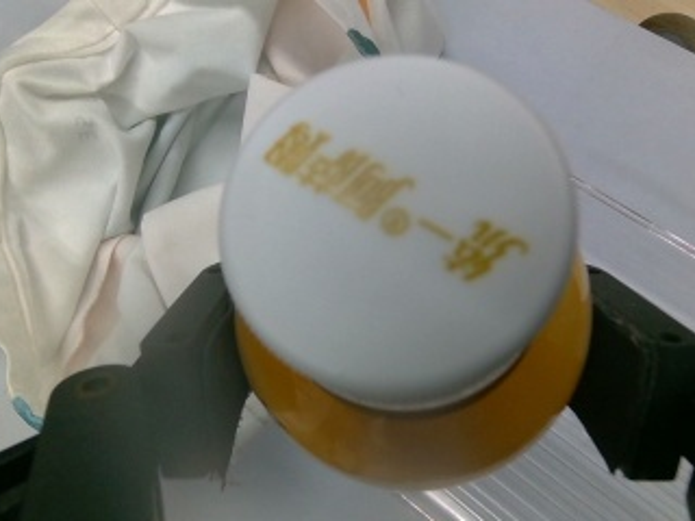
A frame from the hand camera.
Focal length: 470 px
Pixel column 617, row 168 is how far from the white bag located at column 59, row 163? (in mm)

331 millimeters or so.

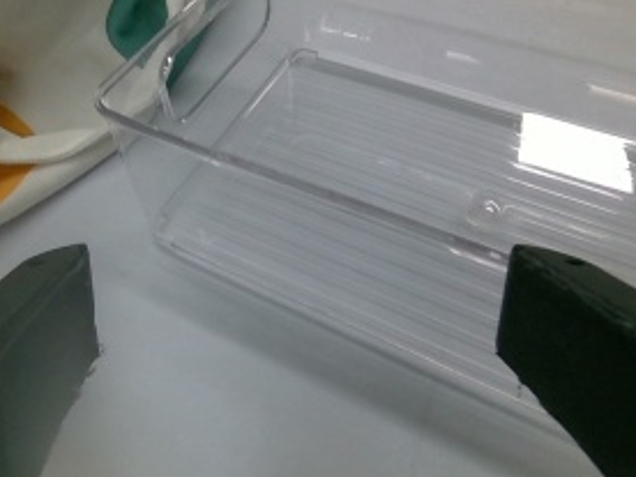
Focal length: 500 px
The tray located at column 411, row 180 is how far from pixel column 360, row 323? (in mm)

78 millimeters or so.

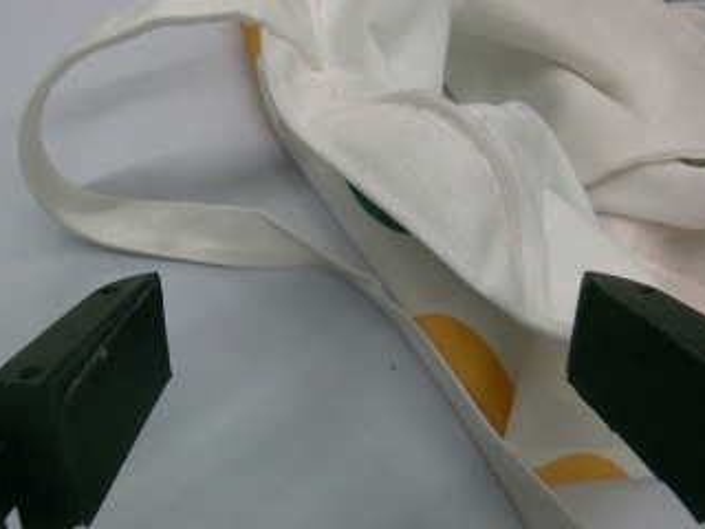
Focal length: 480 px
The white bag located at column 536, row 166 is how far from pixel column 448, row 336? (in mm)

72 millimeters or so.

